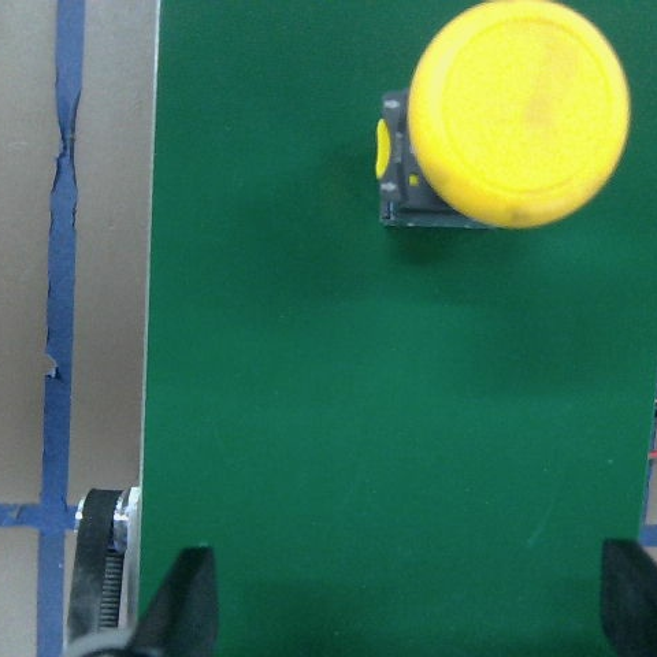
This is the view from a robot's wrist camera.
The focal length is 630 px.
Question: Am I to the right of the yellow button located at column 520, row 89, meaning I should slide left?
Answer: No.

